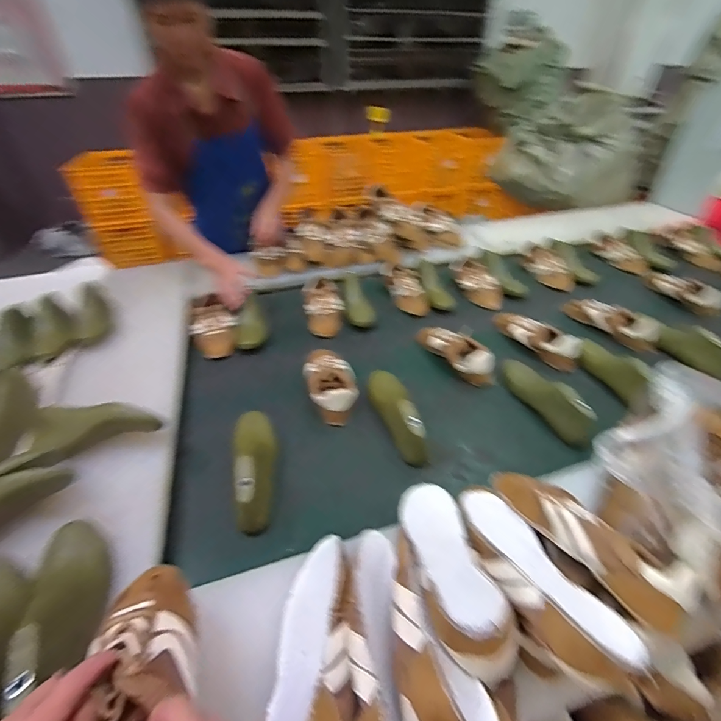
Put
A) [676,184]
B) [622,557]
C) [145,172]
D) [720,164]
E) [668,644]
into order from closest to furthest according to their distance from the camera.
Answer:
[622,557], [668,644], [145,172], [720,164], [676,184]

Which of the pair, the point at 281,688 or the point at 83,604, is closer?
the point at 281,688

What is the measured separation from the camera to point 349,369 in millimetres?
880

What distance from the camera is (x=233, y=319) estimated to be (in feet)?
3.364

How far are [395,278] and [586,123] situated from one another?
117.8 cm

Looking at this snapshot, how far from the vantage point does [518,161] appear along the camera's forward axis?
170.4 cm

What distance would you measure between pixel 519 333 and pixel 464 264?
0.365m

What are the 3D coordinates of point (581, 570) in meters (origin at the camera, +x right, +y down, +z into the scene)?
(0.270, 0.255, 0.473)

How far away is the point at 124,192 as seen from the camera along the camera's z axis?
2.297 m

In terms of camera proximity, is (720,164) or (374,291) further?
(720,164)

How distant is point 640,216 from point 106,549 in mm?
1936

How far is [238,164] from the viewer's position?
1.297m

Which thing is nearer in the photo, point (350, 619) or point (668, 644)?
point (350, 619)

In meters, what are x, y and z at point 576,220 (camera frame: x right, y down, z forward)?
(0.908, -0.592, 1.583)

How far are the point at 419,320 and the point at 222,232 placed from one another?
0.847 m

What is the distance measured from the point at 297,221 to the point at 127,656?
1138mm

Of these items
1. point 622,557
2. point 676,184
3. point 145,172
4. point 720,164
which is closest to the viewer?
point 622,557

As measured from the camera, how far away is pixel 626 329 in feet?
3.057

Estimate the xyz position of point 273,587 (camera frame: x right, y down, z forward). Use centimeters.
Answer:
(-11.0, 28.9, 51.1)

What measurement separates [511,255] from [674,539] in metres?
1.103

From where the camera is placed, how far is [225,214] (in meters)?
1.411

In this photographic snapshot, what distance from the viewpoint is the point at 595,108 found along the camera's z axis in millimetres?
1519

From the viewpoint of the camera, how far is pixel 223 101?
3.367 feet
